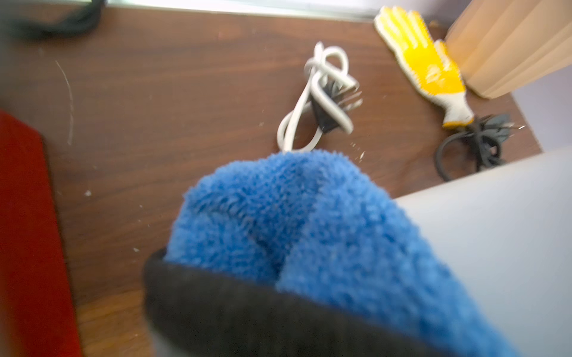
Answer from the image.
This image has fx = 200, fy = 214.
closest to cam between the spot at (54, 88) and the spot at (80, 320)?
It's the spot at (80, 320).

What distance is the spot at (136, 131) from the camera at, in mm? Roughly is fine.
Its depth is about 169 millimetres.

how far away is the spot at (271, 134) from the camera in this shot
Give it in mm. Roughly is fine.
Somewhere near 212 millimetres.

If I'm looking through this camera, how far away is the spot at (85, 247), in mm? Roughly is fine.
Its depth is about 140 millimetres.

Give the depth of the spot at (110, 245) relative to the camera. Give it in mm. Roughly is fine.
I'd say 144 millimetres.

